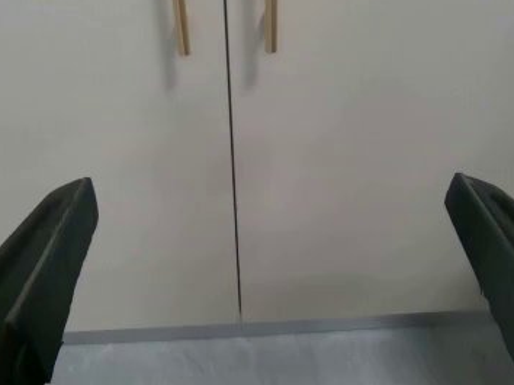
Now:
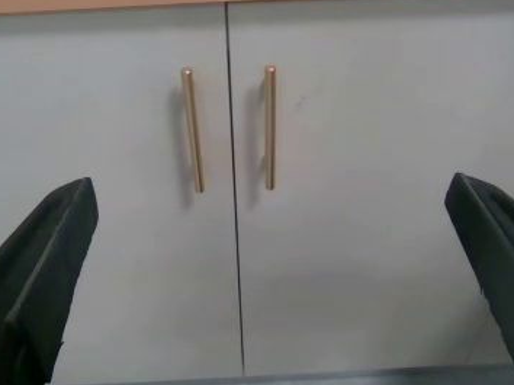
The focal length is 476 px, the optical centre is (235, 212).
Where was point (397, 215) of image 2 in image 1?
[422, 105]
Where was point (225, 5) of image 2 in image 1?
out of view
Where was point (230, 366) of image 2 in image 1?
[226, 312]
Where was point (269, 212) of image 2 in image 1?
[269, 93]
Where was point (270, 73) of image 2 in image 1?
out of view
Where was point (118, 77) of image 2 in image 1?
out of view
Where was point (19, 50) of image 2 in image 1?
out of view
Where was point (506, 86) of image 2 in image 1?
out of view
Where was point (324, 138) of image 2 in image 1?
out of view
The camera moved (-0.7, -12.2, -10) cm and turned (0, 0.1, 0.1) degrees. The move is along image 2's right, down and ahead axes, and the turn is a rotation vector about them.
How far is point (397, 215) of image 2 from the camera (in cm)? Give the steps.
Same point in image 1: (422, 105)
Lens distortion: small
With the camera's turn undone = (422, 105) rotated by (0, -0.1, -0.1) degrees = (421, 105)
Parallax in y = 105 - 215 = -110 px
Pixels from centre = 105 - 212 = -107 px
Depth = (focal length * move down - pixels from centre * move ahead) / parallax = (476 * (-12.2) - (-107) * (-10)) / (-110) = (-5807.2 - 1070) / (-110) = -6877.2 / (-110) = 62.5 cm
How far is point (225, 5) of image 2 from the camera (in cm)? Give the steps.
Same point in image 1: out of view, so can't triangulate
Depth by eye: about 42.2 cm
